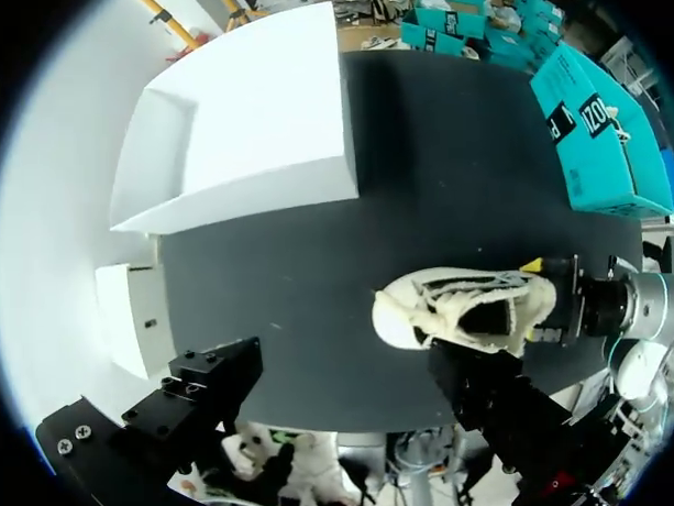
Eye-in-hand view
Guess how far pixel (234, 199) is from the lens. Measure in meters. A rough figure will do. Answer in JSON.

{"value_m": 0.24}

What's the camera's distance to pixel (397, 133) in meters? A rough figure will do. Answer in JSON.

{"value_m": 0.30}

ok so pixel (287, 223) and pixel (278, 430), which one is further away from the camera in this shot
Answer in JSON.

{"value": "pixel (278, 430)"}

Is it more than 0.2 m from the camera to pixel (197, 92)? Answer in JSON.

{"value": true}

If I'm looking through this camera, how far away is pixel (275, 75) in meters? A rough figure will do. Answer in JSON.

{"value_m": 0.33}

need distance pixel (275, 75) to pixel (278, 430)
Measure in meters. A rough figure will do. Answer in JSON.

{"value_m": 1.67}

Any idea how far pixel (197, 92) is from pixel (287, 223) in meters? A rough figure will do. Answer in JSON.

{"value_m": 0.38}

